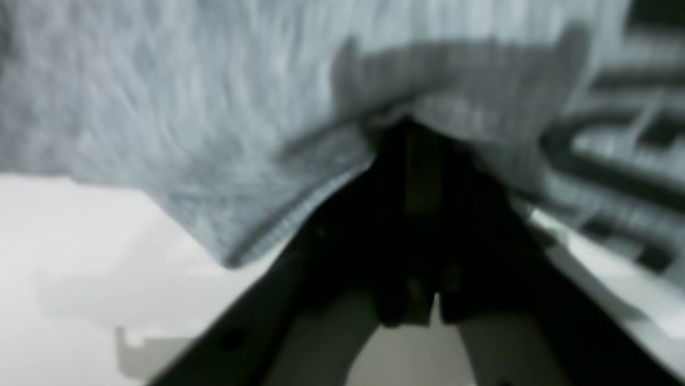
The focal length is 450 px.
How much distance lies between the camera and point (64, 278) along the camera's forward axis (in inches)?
5.50

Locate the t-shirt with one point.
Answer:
(167,32)

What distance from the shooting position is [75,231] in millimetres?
136

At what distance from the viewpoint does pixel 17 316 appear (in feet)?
0.48

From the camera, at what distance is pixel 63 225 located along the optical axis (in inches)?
5.38

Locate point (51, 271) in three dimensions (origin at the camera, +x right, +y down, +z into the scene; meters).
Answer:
(-0.080, 0.022, 0.140)

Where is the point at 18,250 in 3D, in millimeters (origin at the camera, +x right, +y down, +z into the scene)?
(-90, 16, 142)

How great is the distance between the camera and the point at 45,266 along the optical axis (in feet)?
0.46

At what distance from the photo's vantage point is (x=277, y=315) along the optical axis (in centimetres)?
6.7

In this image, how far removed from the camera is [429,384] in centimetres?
11.2

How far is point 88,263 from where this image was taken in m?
0.14
